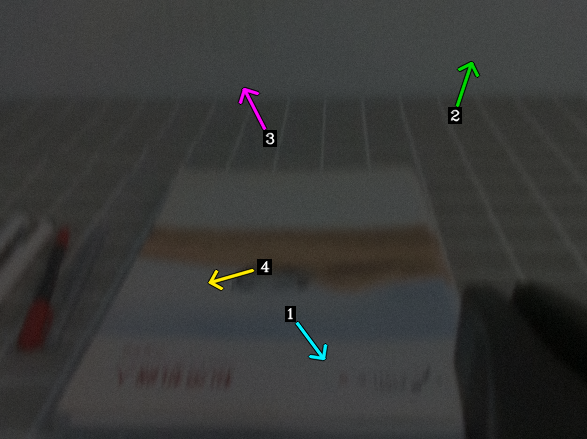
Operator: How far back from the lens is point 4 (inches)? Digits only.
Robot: 15.2
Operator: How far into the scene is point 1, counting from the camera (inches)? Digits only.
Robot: 12.9
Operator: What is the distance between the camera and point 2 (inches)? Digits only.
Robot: 29.3
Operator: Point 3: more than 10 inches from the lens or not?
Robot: Yes.
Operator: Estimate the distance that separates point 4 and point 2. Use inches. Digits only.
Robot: 20.5
